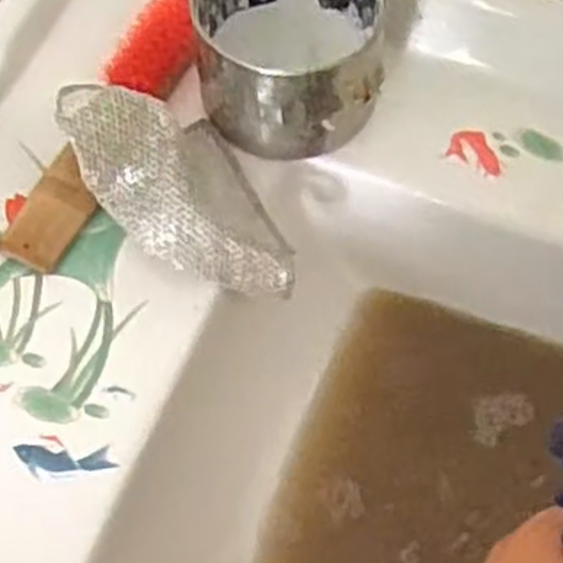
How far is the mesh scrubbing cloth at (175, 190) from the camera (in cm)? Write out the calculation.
Opposite edges: (91, 84), (284, 296)
Physical span ≈ 14.7 cm
Span in pixels = √((284 − 91)² + (296 − 84)²) = 287 px
Focal length ≈ 960 px
Depth = focal length × physical span ÷ span in pixels = 960 × 14.7 ÷ 287 = 49.2 cm
